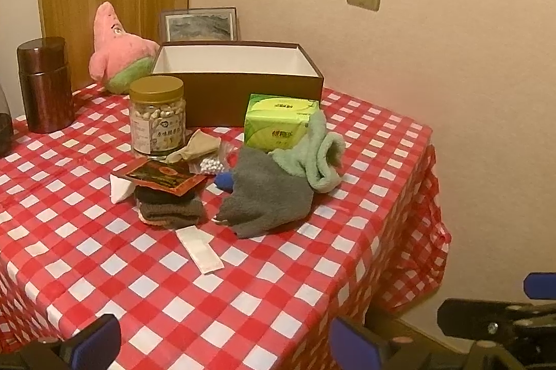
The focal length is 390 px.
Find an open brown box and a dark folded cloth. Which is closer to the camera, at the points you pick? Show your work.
Open brown box: pixel (236, 79), depth ≈ 69.7 cm
Dark folded cloth: pixel (169, 210), depth ≈ 51.5 cm
Depths: 51.5 < 69.7
Answer: dark folded cloth
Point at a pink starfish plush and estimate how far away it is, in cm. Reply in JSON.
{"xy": [120, 51], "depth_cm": 82.2}
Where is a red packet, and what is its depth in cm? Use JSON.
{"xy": [164, 177], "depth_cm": 55.4}
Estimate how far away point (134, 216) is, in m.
0.555
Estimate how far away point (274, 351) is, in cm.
39.1
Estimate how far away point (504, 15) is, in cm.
56.5
